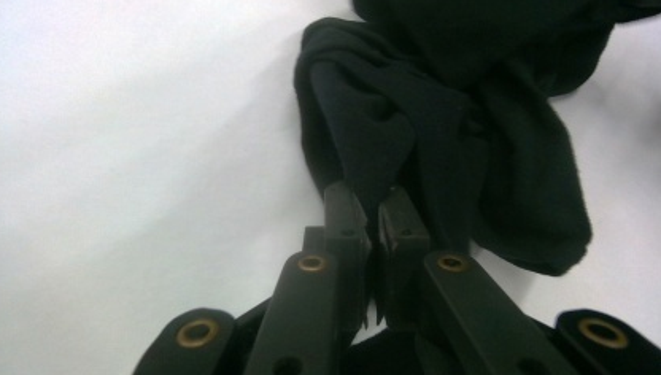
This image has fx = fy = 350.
Compute the norm of the vector from pixel [474, 26] to pixel [309, 224]. I need it in cm.
Answer: 12.8 cm
i need the depth for pixel [18, 23]
I need it in cm.
Answer: 18.1 cm
What's the camera depth reading for pixel [309, 224] (cm)?
Answer: 17.2 cm
how far away is pixel [175, 274] from pixel [529, 159]
I need it in cm.
Answer: 16.8 cm
